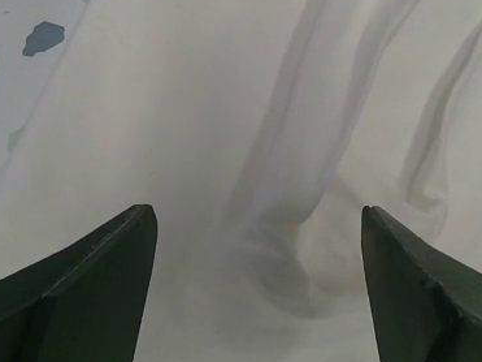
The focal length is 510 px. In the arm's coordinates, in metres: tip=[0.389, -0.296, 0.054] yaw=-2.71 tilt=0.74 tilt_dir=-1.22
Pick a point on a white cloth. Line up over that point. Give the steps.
White cloth: at (422, 17)
Going straight down, the gripper lands at: (253, 186)
Gap right in the image ≈ 0.063 m
Gap up in the image ≈ 0.062 m
Image right, in the arm's axes = (cos(yaw), sin(yaw)) = (cos(-2.71), sin(-2.71)) = (-0.908, -0.418)
Image up, in the arm's axes = (-sin(yaw), cos(yaw)) = (0.418, -0.908)
Move = gap right * image right + gap up * image up = 0.063 * (-0.908, -0.418) + 0.062 * (0.418, -0.908) = (-0.031, -0.083) m
Target = tip + move = (0.389, -0.296) + (-0.031, -0.083) = (0.358, -0.379) m
Distance to move = sqrt((-0.031)^2 + (-0.083)^2) = 0.089 m
Lined up before the move (within 0.02 m)? 0.089 >= 0.02, so no
